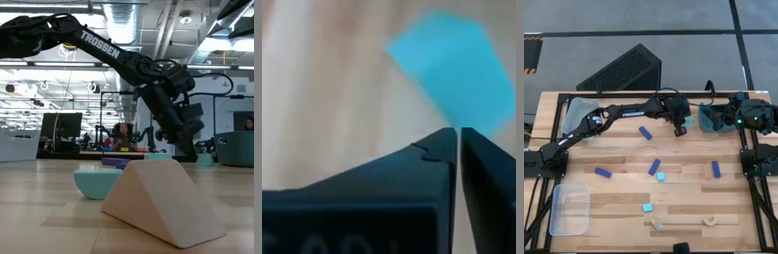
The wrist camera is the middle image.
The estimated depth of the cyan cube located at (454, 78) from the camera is 12.4 cm.
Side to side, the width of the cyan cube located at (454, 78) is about 3.5 cm.
